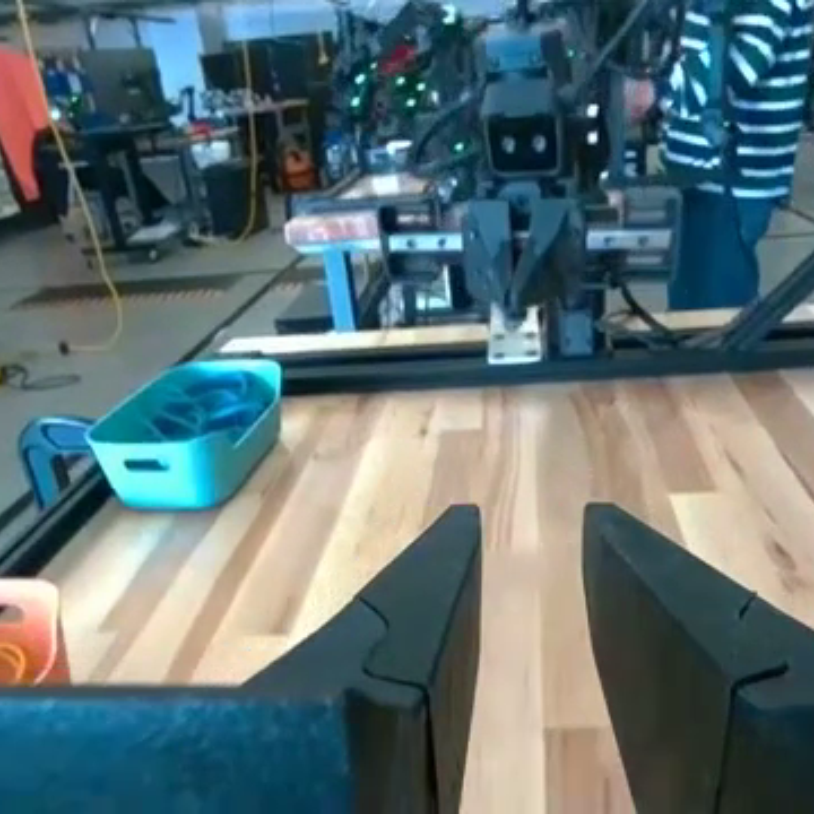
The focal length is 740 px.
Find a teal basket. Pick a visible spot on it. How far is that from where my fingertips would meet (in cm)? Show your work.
Where the fingertips would meet: at (540, 541), depth ≈ 11.0 cm
Teal basket: at (188, 473), depth ≈ 49.7 cm
Ahead = object depth − fingertip depth = 49.7 − 11.0 = 38.7 cm
Right of the fingertips ≈ -20.3 cm
Down from the fingertips ≈ 2.2 cm
Distance = √(ahead² + right² + down²) = √(38.7² + (-20.3)² + 2.2²) = 43.8 cm
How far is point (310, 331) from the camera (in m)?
2.204
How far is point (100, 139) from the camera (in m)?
4.702
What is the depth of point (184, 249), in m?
5.220
